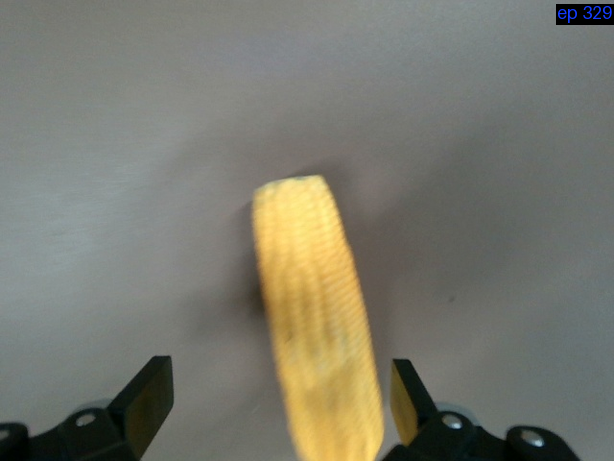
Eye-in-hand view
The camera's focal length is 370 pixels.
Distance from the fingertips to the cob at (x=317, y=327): 0.9 inches.
